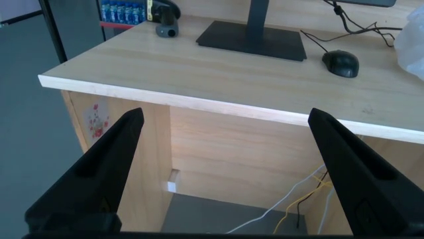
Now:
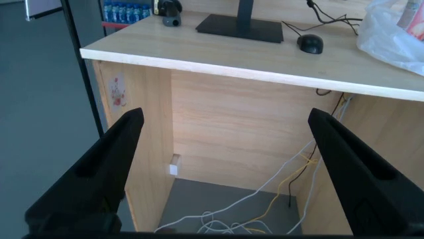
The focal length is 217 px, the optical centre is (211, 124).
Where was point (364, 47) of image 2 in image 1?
[412, 68]
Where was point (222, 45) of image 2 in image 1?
[229, 65]
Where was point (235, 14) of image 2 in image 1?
[245, 21]
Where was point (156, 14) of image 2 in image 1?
[150, 20]
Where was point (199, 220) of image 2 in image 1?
out of view
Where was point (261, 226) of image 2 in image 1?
out of view
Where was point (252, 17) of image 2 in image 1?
[265, 25]
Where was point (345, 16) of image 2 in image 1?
[375, 24]
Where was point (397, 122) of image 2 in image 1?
out of view
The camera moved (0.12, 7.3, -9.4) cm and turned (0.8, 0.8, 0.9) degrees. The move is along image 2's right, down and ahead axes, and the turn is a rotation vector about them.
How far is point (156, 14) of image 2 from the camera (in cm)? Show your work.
Match in image 1: (150, 20)
Lens distortion: small
Corrected for the turn = (150, 20) rotated by (-0.8, -0.8, -0.9) degrees = (146, 24)
Disparity in x = 146 - 156 = -10 px
Pixels from centre = 146 - 211 = -65 px
Depth = (focal length · move right - pixels from centre · move ahead) / disparity = (217 · 0.12 - (-65) · (-9.4)) / (-10) = (26.04 - 611) / (-10) = -584.96 / (-10) = 58.5 cm
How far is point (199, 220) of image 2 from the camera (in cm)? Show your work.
Match in image 1: out of view, so can't triangulate
Depth by eye ≈ 105.2 cm
